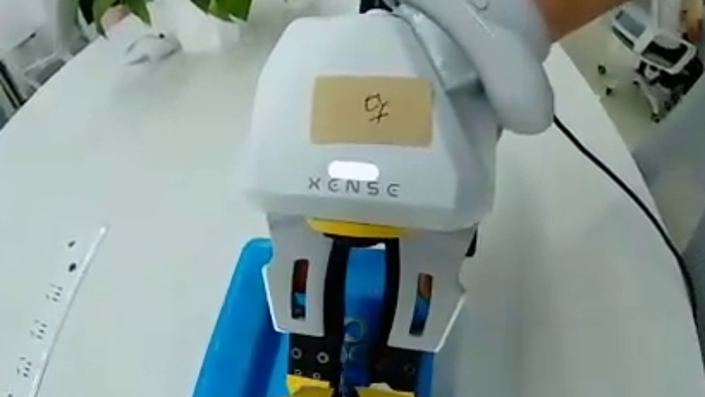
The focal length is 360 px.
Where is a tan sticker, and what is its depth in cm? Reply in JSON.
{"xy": [356, 110], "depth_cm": 7.3}
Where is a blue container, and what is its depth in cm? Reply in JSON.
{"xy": [245, 365], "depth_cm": 21.6}
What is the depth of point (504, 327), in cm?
23.1
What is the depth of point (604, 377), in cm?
19.5
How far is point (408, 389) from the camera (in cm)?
14.9
